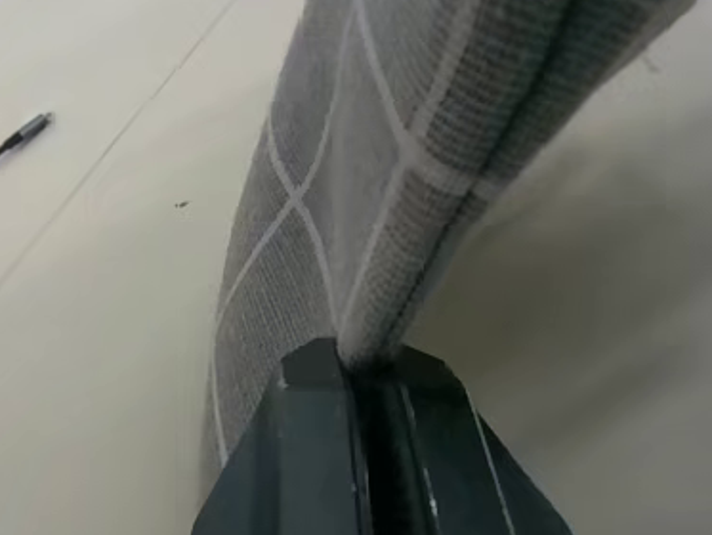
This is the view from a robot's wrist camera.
What's the as-the-crow-flies distance from the grey plaid pouch located at 453,107 to pixel 52,123? Answer: 37.4 cm
What depth would a depth sensor at the camera report for pixel 397,176? Answer: 6.8 cm
Compute the depth of the grey plaid pouch located at 453,107 in camera coordinates. Answer: 6.2 cm
